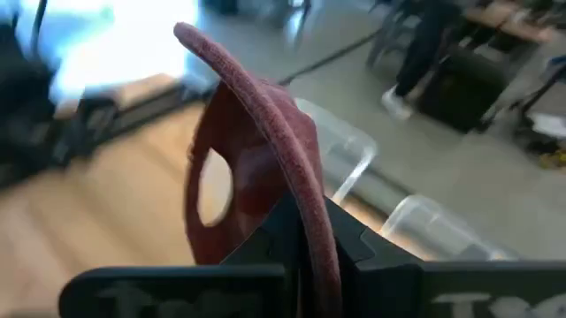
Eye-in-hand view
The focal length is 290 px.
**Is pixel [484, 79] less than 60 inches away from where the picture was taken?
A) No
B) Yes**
A

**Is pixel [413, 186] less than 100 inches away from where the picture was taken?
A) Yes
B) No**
A

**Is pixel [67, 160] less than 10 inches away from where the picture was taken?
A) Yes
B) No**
B

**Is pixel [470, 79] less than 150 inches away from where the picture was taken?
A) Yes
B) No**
A

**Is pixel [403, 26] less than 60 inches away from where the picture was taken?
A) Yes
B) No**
B

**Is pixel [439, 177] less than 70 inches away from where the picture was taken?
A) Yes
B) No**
B

